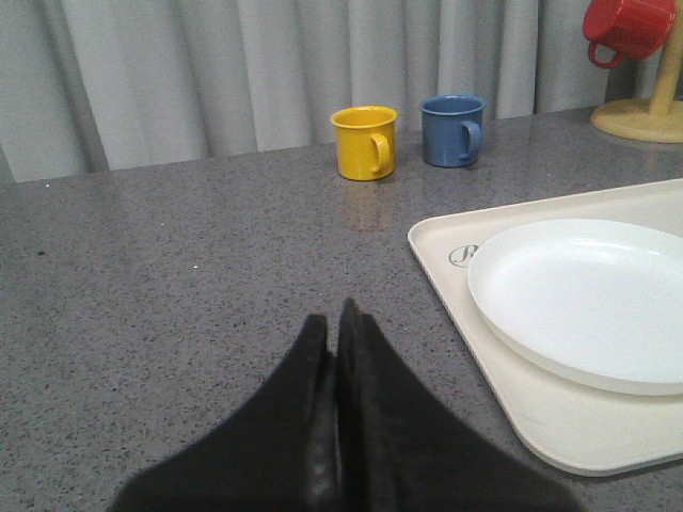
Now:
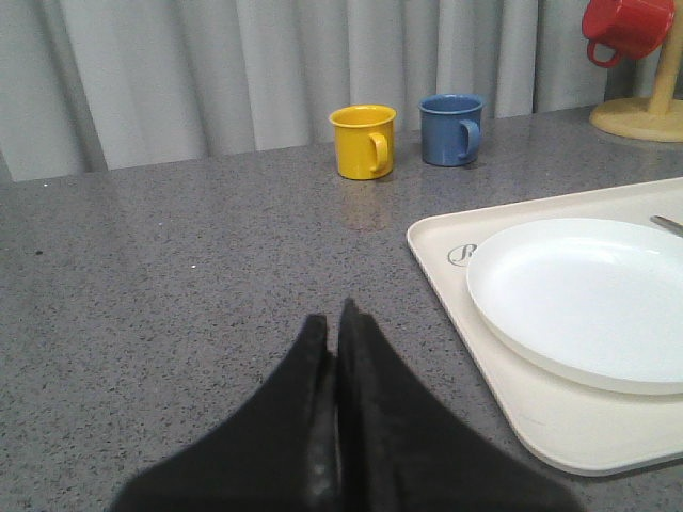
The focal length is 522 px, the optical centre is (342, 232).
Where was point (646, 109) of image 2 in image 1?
[647, 110]
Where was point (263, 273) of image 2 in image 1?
[264, 274]
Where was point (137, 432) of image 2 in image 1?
[139, 432]
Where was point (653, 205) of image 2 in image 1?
[654, 206]
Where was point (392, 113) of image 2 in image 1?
[393, 114]
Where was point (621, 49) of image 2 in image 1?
[622, 50]
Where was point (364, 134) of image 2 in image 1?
[365, 135]
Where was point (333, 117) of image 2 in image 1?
[334, 118]
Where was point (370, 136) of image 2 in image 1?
[372, 136]
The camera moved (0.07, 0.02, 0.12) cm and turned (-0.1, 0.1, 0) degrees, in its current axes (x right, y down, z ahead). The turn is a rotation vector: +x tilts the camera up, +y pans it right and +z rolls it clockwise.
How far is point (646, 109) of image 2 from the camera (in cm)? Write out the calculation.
In image 1: (647, 110)
Lens distortion: small
Without the rotation = (647, 110) rotated by (0.1, -0.1, 0) degrees = (646, 109)
Disparity in x = 646 - 646 = 0 px, too small to triangulate
Estimated depth ≈ 69.9 cm
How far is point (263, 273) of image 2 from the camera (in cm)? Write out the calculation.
In image 1: (264, 274)
Lens distortion: small
Without the rotation = (264, 274) rotated by (0.1, -0.1, 0) degrees = (263, 273)
Disparity in x = 263 - 263 = 0 px, too small to triangulate
Estimated depth ≈ 44.5 cm
